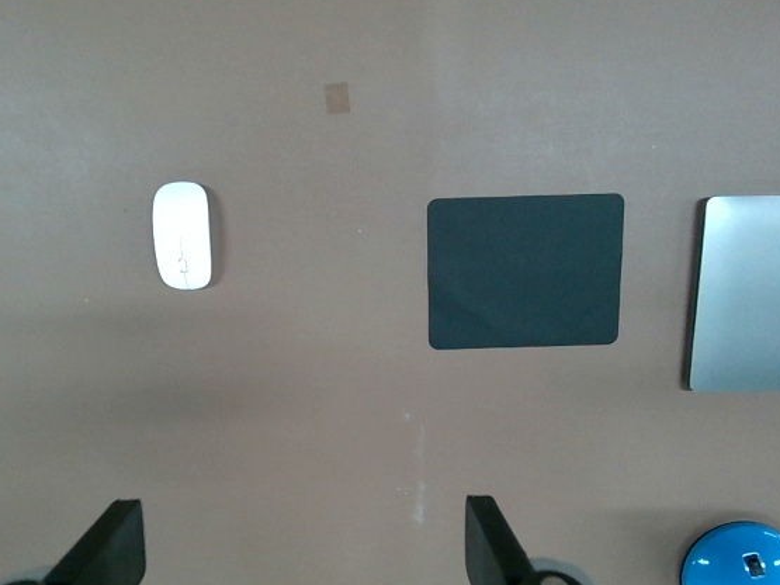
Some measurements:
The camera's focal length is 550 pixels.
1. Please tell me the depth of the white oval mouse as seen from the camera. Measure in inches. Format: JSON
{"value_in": 22.7}
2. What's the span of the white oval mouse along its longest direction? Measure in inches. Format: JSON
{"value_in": 4.5}
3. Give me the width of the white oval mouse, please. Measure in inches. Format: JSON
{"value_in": 2.4}
